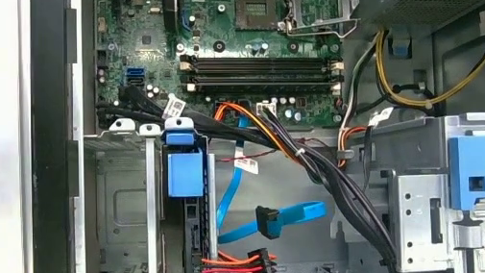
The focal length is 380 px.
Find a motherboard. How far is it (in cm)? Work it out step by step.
Location: (217, 13)
Endpoints: (96, 26), (342, 26)
Size in pixels = 342 - 96 = 246 px
Actual size ≈ 23.9 cm
Distance = focal length · actual size / size in pixels = 380 · 23.9 / 246 = 36.9 cm
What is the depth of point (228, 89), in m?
0.364
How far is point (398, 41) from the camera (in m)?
0.403
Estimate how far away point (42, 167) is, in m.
0.208
